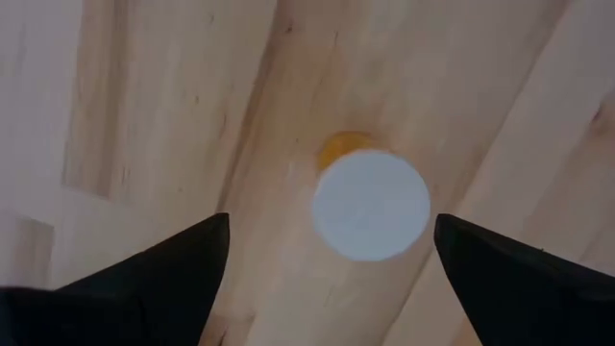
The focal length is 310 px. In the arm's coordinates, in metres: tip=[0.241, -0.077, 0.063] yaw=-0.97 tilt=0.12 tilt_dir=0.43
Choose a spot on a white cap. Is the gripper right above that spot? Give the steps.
White cap: pixel (370, 203)
Spot straight below the gripper: (335, 219)
Error right in the image ≈ 0.014 m
Error up in the image ≈ 0.006 m
Image right, in the arm's axes = (cos(yaw), sin(yaw)) = (cos(-0.97), sin(-0.97)) = (0.565, -0.825)
Image up, in the arm's axes = (-sin(yaw), cos(yaw)) = (0.825, 0.565)
Move = error right × image right + error up × image up = 0.014 × (0.565, -0.825) + 0.006 × (0.825, 0.565) = (0.013, -0.008) m
Goal = tip + move = (0.241, -0.077) + (0.013, -0.008) = (0.254, -0.085) m
Distance to move = √(0.013² + (-0.008)²) = 0.015 m
Lined up (within 0.02 m)? 0.015 < 0.02, so yes
